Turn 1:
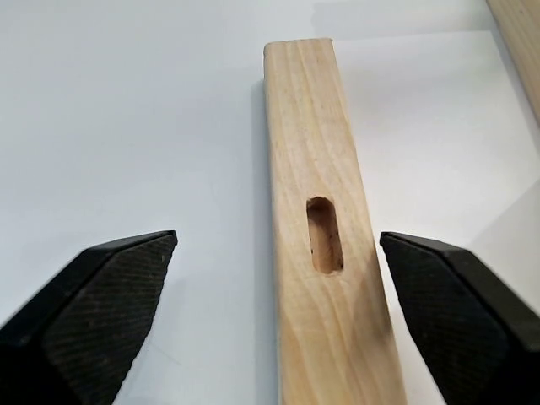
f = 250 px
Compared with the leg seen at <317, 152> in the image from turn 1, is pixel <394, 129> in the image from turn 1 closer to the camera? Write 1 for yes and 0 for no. 0
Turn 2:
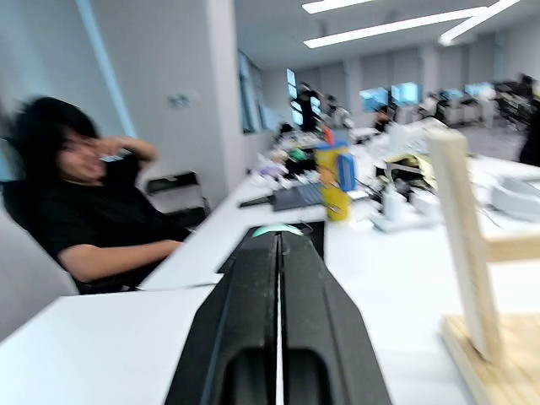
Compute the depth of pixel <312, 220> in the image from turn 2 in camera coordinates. 0.745 metres
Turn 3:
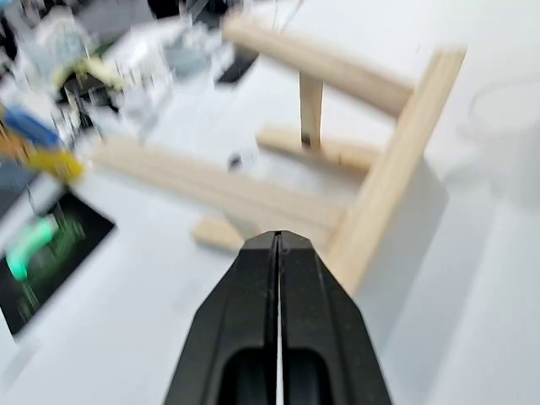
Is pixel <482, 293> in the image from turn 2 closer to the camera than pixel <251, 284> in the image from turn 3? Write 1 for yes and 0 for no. 0
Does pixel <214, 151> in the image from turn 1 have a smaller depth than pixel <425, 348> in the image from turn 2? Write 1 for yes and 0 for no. 1
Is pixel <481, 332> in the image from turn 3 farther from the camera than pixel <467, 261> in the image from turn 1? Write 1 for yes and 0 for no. 1
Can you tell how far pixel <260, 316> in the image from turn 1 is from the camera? 0.111 metres
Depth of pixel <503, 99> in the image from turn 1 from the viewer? 0.147 metres
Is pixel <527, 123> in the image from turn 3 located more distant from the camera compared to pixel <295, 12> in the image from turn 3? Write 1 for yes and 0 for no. 0
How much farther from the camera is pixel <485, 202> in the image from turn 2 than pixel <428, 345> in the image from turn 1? 0.588 metres
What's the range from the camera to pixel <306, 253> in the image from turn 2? 0.078 metres
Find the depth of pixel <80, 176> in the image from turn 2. 0.823 metres
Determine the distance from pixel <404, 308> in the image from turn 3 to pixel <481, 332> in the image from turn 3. 0.061 metres
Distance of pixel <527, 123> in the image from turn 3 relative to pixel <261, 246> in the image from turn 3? 0.385 metres
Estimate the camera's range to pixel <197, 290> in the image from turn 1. 0.115 metres
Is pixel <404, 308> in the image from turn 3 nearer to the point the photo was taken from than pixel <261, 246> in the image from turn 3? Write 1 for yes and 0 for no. 0
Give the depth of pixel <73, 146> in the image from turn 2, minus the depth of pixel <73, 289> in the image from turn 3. 0.380 metres
